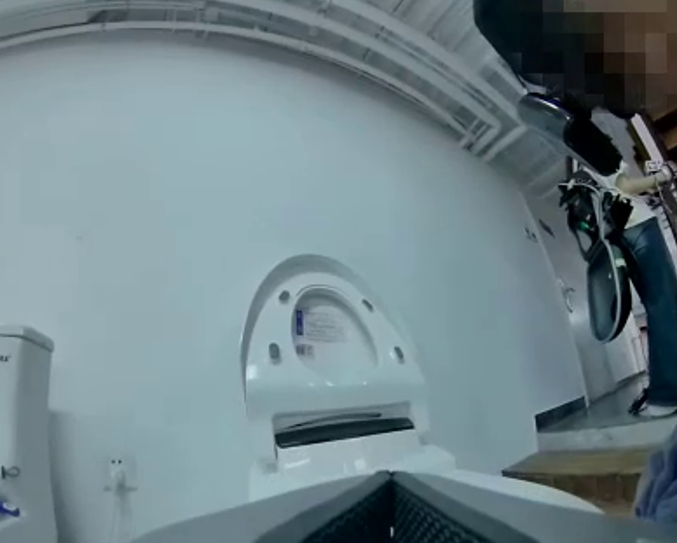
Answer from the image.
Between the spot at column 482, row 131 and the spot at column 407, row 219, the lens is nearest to the spot at column 407, row 219.
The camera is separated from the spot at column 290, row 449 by 0.4 m.
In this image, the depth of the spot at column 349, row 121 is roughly 1.5 m.
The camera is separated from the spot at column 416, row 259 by 1.1 m.
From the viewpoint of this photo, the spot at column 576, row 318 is 1.7 m away.
